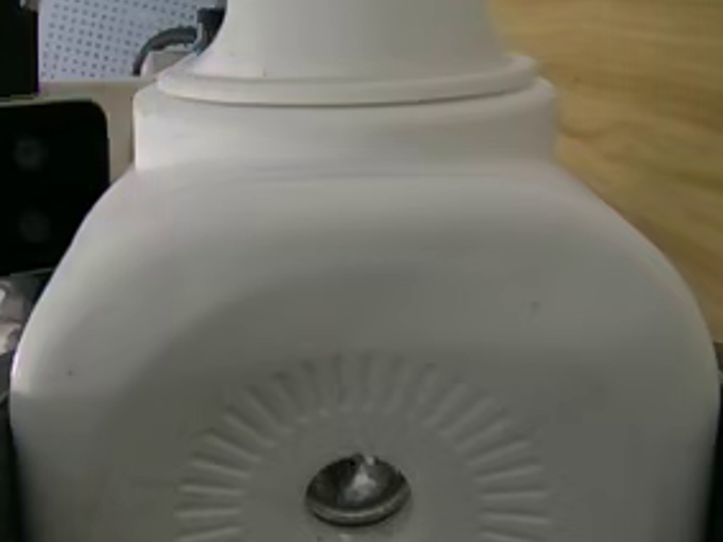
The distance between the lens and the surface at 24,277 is 23.6 cm.
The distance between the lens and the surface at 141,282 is 7.3 cm.
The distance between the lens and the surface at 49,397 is 7.4 cm.
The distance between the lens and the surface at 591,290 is 7.6 cm.
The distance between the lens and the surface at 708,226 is 39.5 cm.
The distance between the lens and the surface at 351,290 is 7.3 cm.
